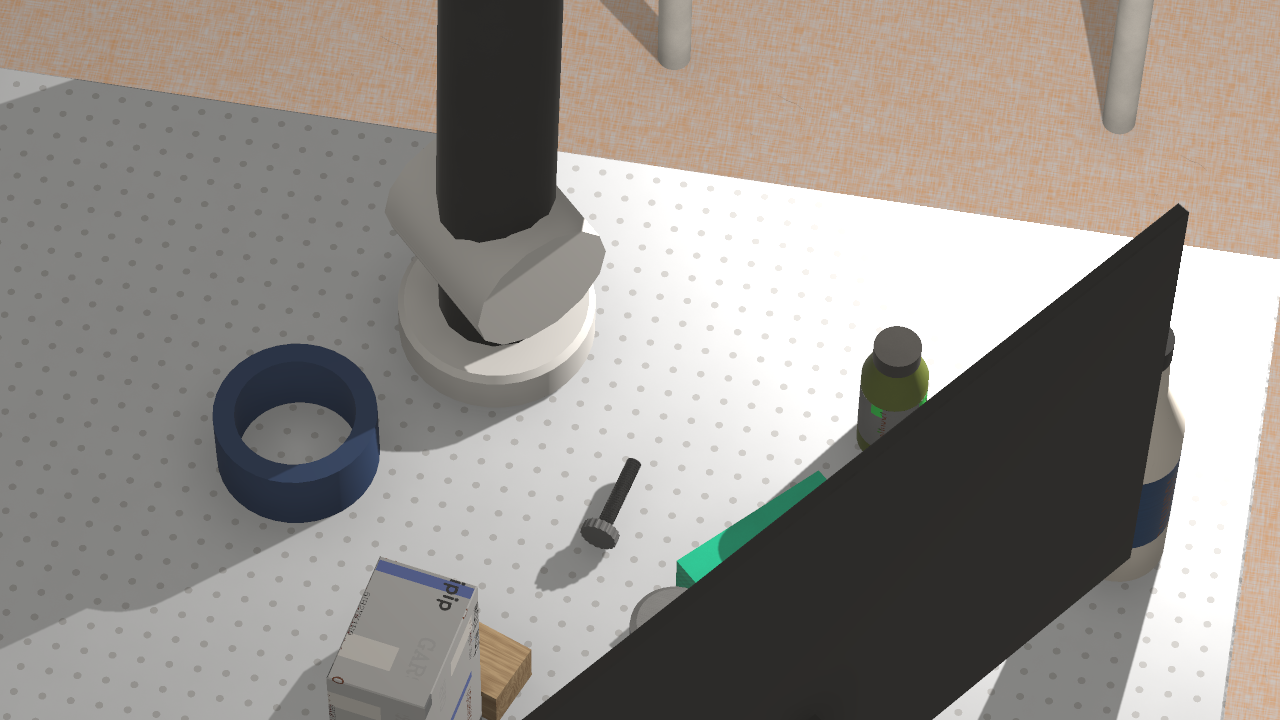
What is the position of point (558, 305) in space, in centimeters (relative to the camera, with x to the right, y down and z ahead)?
(-5.1, -3.4, 329.6)

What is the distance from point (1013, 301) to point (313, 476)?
47.4cm

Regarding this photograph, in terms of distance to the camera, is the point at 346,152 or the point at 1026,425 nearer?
the point at 1026,425

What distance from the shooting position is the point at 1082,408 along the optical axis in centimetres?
289.9

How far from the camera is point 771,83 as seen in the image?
4.468 m

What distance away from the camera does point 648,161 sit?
4.423 m

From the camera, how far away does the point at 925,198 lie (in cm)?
440.5

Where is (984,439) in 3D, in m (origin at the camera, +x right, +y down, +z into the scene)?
(0.184, 0.043, 2.825)

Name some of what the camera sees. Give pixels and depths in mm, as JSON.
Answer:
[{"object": "bolt", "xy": [603, 525], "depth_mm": 3276}]

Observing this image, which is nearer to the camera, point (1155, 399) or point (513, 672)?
point (1155, 399)

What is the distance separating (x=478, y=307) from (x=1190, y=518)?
1.535 ft

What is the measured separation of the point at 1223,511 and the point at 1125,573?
3.28 inches

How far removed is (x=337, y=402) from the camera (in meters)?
3.334

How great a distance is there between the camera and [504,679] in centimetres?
320.6

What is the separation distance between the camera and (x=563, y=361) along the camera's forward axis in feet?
10.931

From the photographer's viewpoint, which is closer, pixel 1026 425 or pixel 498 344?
pixel 1026 425

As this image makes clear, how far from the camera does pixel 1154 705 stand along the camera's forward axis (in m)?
3.237

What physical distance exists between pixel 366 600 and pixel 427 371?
1.011 ft
